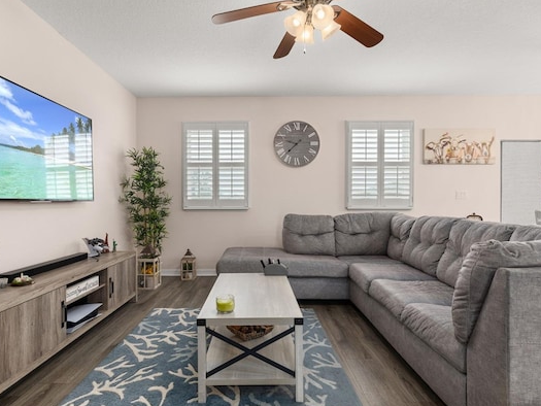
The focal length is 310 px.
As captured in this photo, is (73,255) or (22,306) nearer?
(22,306)

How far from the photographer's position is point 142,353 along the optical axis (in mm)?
2253

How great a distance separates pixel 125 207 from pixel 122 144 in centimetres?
86

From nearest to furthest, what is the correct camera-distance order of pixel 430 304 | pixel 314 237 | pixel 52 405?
pixel 52 405, pixel 430 304, pixel 314 237

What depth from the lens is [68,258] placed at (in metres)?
2.64

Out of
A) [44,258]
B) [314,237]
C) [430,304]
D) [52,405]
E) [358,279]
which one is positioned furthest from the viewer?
[314,237]

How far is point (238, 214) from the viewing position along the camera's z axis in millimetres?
4628

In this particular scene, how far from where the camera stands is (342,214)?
431 cm

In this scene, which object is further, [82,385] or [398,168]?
[398,168]

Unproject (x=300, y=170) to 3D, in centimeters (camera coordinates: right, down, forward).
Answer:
(44, -48, 466)

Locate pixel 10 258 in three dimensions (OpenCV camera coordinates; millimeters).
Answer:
(-1928, 410, 2198)

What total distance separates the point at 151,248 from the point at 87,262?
1339mm

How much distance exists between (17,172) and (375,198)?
4.23m

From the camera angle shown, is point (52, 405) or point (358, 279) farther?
point (358, 279)

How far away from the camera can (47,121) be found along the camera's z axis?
98.4 inches

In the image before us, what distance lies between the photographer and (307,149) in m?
4.65

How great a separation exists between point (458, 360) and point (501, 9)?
2787 millimetres

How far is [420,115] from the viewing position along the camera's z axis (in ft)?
15.5

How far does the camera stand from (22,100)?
7.29 ft

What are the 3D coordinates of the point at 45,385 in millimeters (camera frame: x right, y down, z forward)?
(-1407, 1145, 1848)

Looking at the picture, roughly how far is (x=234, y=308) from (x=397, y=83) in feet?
12.4

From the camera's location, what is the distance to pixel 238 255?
3721mm

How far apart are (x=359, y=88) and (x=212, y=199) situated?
2.60 metres
